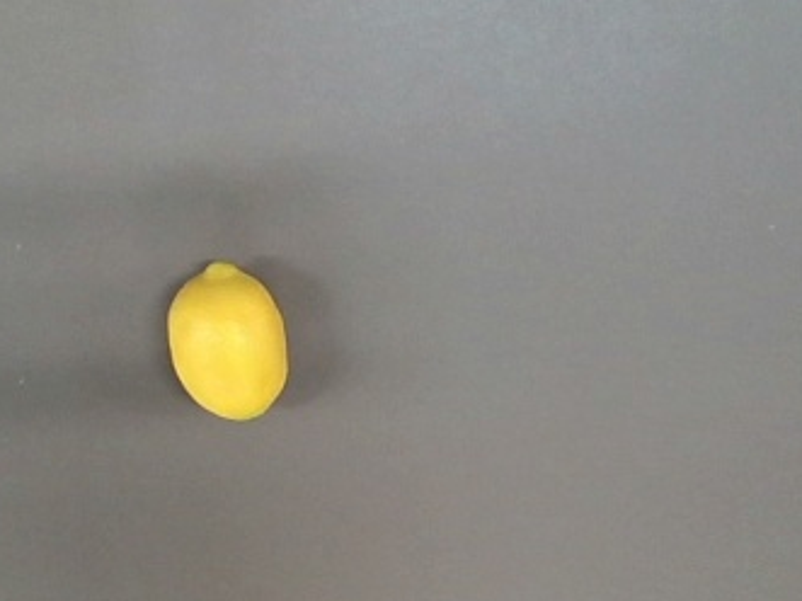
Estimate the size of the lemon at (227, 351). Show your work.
True span ~ 8.8 cm
Opposite edges: (220, 262), (234, 419)
Span in the image = sqrt((234 - 220)**2 + (419 - 262)**2) = 158 px
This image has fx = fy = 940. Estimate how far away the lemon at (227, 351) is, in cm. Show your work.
Depth = focal length * true span / span in the image = 940 * 8.8 / 158 = 52.4 cm
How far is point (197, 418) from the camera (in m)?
0.577
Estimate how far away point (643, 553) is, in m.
0.609
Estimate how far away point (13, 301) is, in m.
0.556
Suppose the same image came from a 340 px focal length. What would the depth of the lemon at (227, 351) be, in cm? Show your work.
Depth = focal length * true span / span in the image = 340 * 8.8 / 158 = 18.9 cm
